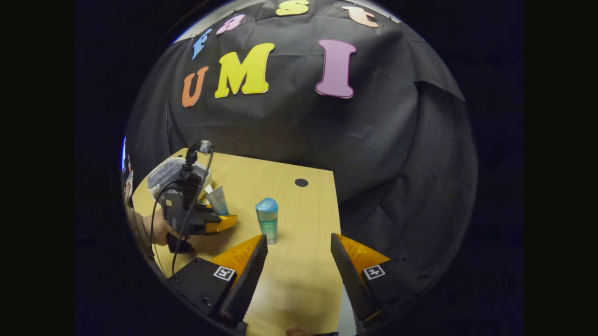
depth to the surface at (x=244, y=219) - 15.2 in
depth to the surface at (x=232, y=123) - 25.3 in
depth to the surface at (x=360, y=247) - 4.2 in
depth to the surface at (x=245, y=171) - 24.4 in
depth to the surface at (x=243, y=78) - 20.4 in
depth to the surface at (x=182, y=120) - 28.2 in
